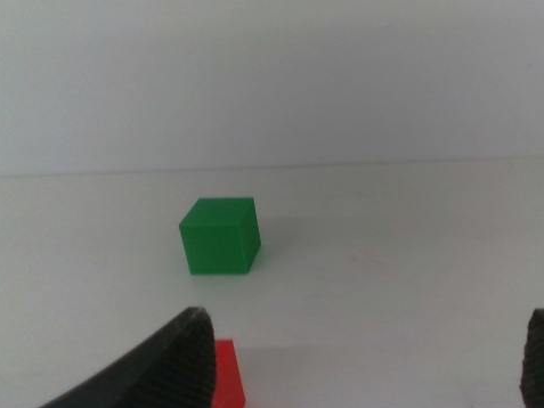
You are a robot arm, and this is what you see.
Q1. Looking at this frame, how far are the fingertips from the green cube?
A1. 12.8 inches

